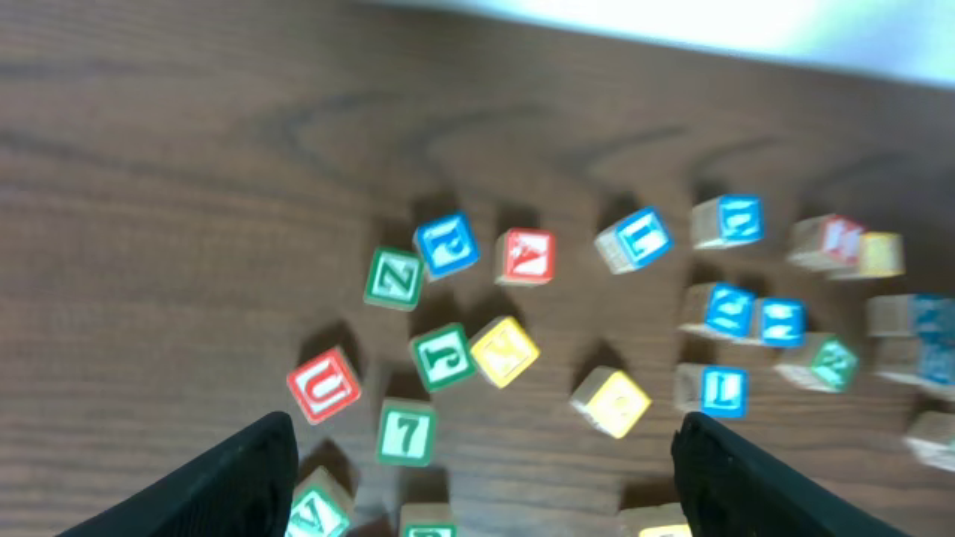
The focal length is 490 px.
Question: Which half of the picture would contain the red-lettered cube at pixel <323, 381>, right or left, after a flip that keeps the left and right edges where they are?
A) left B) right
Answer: A

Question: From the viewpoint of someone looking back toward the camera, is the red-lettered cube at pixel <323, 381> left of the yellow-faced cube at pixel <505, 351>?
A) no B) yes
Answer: A

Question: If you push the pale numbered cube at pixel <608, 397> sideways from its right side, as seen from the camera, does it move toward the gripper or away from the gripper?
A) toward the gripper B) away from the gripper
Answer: A

